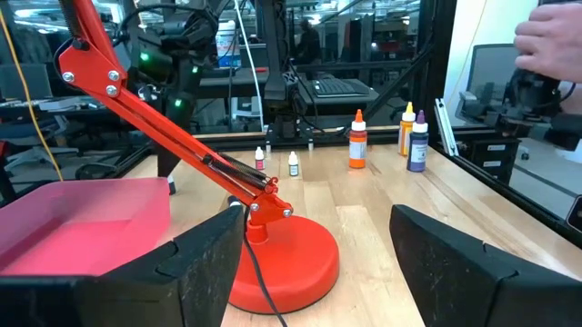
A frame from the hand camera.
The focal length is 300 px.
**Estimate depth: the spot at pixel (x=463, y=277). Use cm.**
6.7 centimetres

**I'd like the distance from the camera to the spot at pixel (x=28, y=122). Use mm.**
2035 millimetres

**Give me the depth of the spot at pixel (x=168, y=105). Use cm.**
46.5 centimetres

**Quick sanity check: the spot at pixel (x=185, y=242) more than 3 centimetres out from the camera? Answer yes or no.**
Yes

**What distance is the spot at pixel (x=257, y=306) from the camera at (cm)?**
28.2 centimetres

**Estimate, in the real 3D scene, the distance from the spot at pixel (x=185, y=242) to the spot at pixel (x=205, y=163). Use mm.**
236 millimetres

